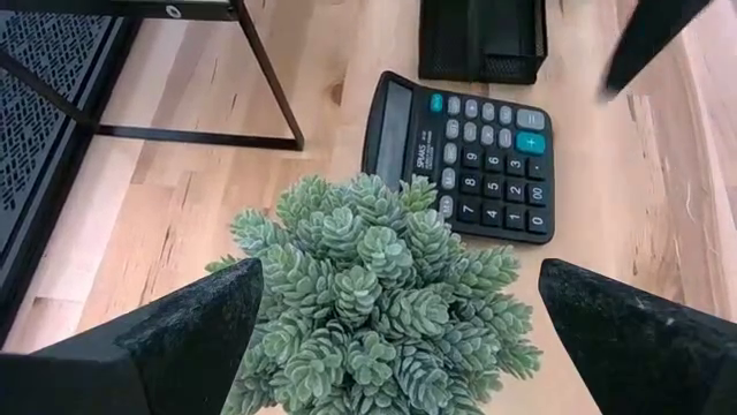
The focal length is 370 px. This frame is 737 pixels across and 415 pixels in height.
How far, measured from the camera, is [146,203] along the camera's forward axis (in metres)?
0.315

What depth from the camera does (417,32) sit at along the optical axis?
362mm

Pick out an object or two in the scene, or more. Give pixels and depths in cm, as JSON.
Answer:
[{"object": "fuzzy green plant", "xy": [380, 287], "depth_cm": 14.2}]

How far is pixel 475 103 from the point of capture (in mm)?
300

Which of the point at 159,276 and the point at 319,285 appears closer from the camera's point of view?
the point at 319,285

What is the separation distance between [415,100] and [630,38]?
153mm

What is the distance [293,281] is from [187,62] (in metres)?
0.332

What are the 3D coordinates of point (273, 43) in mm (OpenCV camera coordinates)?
(-98, -168, 370)

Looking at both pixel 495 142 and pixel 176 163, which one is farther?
pixel 176 163

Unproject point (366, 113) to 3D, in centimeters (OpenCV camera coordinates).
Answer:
(-0.4, -8.7, 33.2)

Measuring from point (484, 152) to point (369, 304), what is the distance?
190mm

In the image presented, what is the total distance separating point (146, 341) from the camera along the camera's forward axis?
2.39 inches

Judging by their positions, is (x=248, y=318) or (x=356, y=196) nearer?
(x=248, y=318)

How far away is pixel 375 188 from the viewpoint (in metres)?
0.159

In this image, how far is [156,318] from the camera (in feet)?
0.223

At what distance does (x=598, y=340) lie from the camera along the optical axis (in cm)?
8.4

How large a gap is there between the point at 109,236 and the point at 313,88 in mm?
216

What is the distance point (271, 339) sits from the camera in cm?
13.3
